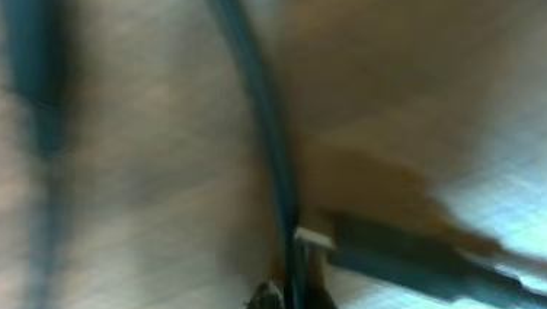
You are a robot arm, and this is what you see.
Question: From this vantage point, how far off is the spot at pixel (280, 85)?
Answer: It's 3.2 in away.

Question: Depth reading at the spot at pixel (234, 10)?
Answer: I'd estimate 3.0 in.

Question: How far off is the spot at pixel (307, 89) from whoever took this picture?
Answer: Roughly 3.1 in from the viewpoint.

